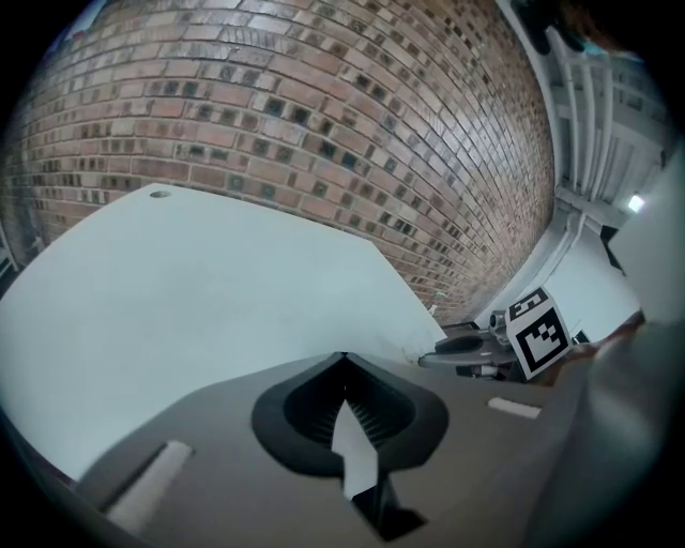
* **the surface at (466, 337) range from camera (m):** 0.198
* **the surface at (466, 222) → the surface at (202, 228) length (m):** 1.127
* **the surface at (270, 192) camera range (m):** 0.441
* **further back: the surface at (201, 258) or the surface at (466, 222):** surface at (466, 222)
